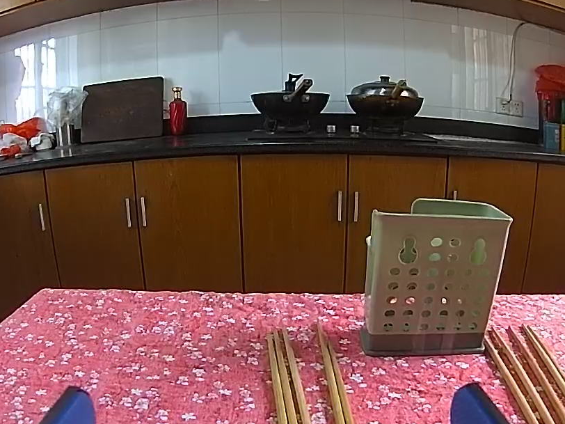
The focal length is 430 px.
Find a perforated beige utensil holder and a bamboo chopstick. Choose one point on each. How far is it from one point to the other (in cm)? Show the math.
Perforated beige utensil holder: pixel (433, 262), depth ~ 36.9 cm
Bamboo chopstick: pixel (290, 353), depth ~ 40.7 cm
Offset in the image plane ~ 15.5 cm
Depth offset = 40.7 - 36.9 = 3.8 cm
Distance = sqrt(offset in the image plane**2 + depth offset**2) = sqrt(15.5**2 + 3.8**2) = 16.0 cm
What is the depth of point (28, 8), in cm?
141.7
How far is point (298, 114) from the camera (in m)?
1.582
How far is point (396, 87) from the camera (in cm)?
151.1
